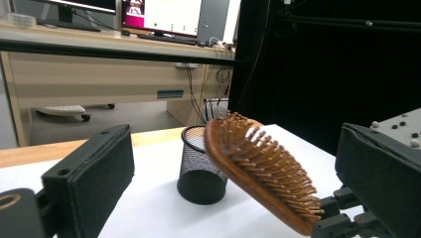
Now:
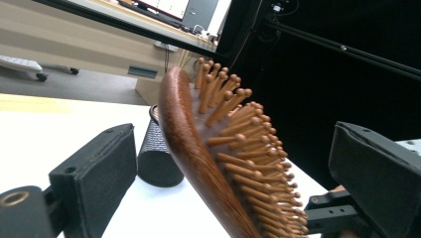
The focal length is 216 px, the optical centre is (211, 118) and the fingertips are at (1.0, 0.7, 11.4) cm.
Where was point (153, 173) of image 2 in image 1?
[195, 191]
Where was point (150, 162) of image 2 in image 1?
[191, 182]
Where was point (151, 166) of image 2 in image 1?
[192, 185]
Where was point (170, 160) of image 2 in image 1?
[209, 177]
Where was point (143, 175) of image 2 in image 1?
[186, 194]
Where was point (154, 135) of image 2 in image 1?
[190, 157]
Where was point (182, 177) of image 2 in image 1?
[223, 192]
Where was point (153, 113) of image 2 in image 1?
[185, 136]
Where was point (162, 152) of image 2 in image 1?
[200, 170]
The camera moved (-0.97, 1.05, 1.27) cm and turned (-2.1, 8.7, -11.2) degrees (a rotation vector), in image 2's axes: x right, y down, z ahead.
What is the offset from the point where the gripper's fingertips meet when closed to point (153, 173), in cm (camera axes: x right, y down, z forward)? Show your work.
Match in image 1: (195, 191)
Lens distortion: small
With the camera's turn undone = (195, 191) rotated by (2.1, -8.7, 11.2) degrees = (148, 176)
Disparity in x = 148 - 153 = -5 px, too small to triangulate
Depth ≈ 30.9 cm
Right of the camera = (x - centre x) · depth / focal length = (153 - 211) · 30.9 / 216 = -8.3 cm
Down from the camera = (y - centre y) · depth / focal length = (173 - 118) · 30.9 / 216 = 7.9 cm
Offset = (right, down, depth) - fingertips = (-8.3, 7.9, 30.9) - (1.0, 0.7, 11.4) = (-9.3, 7.2, 19.5) cm
Between the fingers? no
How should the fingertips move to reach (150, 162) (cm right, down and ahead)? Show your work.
Match in image 1: (191, 182)
Lens distortion: small
With the camera's turn undone = (191, 182) rotated by (2.1, -8.7, 11.2) degrees = (146, 167)
Disparity in y = 167 - 162 = 5 px, too small to triangulate
Depth ≈ 30.6 cm
Right of the camera = (x - centre x) · depth / focal length = (150 - 211) · 30.6 / 216 = -8.6 cm
Down from the camera = (y - centre y) · depth / focal length = (162 - 118) · 30.6 / 216 = 6.2 cm
Offset = (right, down, depth) - fingertips = (-8.6, 6.2, 30.6) - (1.0, 0.7, 11.4) = (-9.6, 5.5, 19.2) cm
Between the fingers? no
